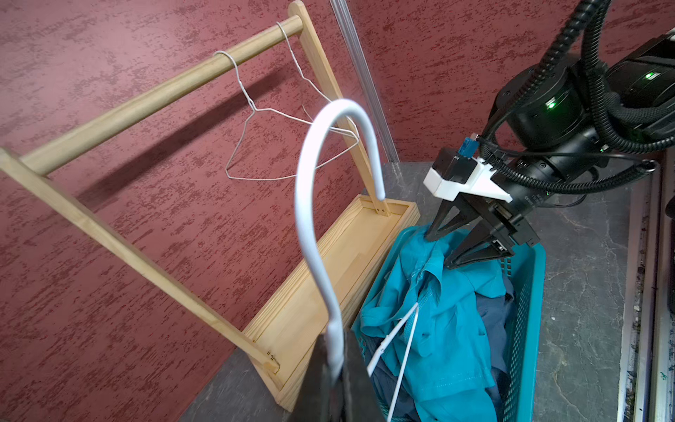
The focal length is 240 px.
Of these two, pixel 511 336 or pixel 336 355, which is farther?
pixel 511 336

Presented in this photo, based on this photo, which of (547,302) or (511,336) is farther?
(547,302)

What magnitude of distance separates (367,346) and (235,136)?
55.6cm

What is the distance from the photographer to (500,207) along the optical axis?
10.69 inches

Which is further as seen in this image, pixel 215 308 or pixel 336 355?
pixel 215 308

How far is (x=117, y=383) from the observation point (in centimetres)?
52.9

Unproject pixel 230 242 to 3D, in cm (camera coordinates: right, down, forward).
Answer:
(-28.8, 8.4, 65.1)

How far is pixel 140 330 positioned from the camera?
54.5 cm

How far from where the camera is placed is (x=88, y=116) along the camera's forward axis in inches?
17.44

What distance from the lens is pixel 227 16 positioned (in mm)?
576

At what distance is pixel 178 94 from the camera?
385 millimetres

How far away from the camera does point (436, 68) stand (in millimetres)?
729

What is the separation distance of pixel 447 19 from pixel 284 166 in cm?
58.5

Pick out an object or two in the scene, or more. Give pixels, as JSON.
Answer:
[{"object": "white wire hanger", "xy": [302, 197]}]

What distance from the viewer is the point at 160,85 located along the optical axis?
0.370 meters

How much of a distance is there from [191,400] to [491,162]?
85.9cm

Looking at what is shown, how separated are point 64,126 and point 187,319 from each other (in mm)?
458

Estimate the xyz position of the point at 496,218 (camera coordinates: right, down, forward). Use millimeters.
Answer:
(181, 9, 264)
